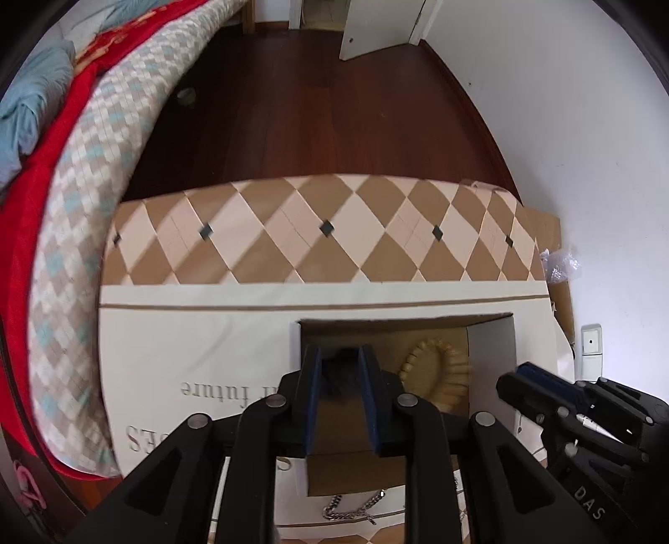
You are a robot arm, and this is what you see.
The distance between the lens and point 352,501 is 18 centimetres.
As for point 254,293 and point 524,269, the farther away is point 524,269.
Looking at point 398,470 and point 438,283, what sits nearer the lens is point 398,470.
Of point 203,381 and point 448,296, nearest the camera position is point 203,381.
